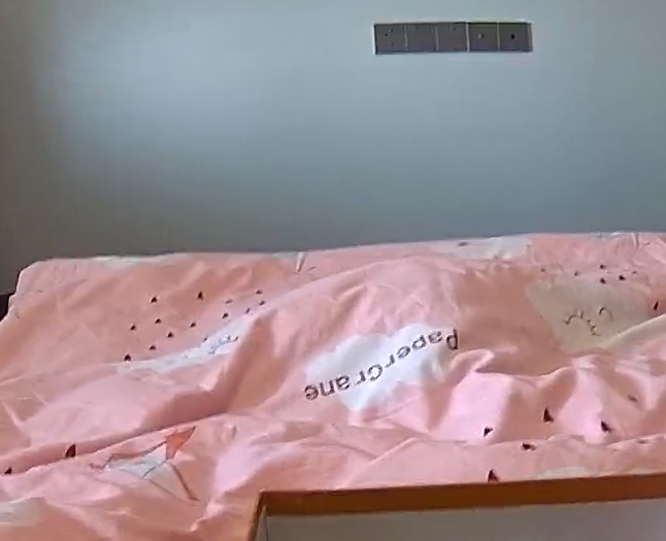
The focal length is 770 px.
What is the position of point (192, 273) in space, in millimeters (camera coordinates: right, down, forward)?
(-240, 2, 1313)

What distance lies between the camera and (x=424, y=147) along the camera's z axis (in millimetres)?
2201

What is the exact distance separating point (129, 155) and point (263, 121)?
1.345 ft

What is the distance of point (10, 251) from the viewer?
7.533 feet

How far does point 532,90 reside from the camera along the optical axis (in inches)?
85.12

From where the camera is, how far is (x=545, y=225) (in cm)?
221.1

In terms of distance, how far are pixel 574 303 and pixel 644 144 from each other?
4.153 ft

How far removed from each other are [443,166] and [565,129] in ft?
1.238

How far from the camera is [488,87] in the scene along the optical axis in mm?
2170

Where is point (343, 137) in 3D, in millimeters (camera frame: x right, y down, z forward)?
(29, -385, 2207)

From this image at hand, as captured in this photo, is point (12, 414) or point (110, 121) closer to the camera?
point (12, 414)

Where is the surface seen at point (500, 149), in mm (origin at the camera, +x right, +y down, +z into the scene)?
(478, -359, 2191)

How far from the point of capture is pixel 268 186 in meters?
2.233

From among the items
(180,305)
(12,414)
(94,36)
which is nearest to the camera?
(12,414)

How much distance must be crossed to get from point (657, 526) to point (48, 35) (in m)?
2.246

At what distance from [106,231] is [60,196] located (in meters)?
0.188

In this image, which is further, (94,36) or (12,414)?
(94,36)

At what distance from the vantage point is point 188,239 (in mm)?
2265

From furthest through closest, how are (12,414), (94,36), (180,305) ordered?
(94,36)
(180,305)
(12,414)

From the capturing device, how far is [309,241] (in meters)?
2.249

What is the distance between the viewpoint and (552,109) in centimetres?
216.6

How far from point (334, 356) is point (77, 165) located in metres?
1.587
